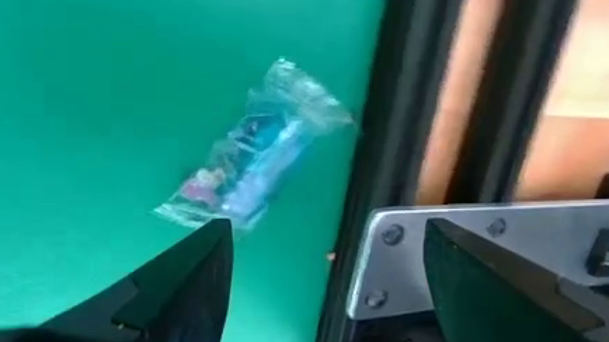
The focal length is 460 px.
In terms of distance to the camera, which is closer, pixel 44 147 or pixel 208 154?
pixel 44 147

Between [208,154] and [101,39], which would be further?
[208,154]

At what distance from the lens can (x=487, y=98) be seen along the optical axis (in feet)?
0.621

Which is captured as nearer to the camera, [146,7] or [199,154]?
[146,7]

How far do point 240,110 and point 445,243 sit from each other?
8.7 cm

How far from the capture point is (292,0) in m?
0.151

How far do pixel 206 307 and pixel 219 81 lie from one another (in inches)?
3.49

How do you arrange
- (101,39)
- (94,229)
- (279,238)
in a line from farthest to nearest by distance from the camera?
(279,238)
(94,229)
(101,39)

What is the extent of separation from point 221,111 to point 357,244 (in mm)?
75

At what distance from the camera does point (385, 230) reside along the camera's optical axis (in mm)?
179

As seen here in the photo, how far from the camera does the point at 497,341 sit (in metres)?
0.081

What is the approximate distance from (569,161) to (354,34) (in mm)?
134

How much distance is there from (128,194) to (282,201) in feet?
0.186

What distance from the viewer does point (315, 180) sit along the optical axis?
179 millimetres

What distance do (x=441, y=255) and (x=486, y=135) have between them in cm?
10.7

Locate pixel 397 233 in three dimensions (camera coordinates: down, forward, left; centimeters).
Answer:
(2.5, 18.2, -3.7)

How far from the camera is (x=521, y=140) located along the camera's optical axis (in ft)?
0.634

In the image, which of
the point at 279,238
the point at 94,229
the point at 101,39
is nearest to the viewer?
the point at 101,39

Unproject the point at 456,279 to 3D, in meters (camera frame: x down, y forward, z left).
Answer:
(0.022, 0.094, -0.031)

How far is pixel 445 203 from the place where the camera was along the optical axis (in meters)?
0.204

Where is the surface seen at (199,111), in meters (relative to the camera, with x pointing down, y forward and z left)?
(-0.020, 0.153, 0.035)

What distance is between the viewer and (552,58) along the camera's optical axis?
181mm

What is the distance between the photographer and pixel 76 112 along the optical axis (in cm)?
13.8
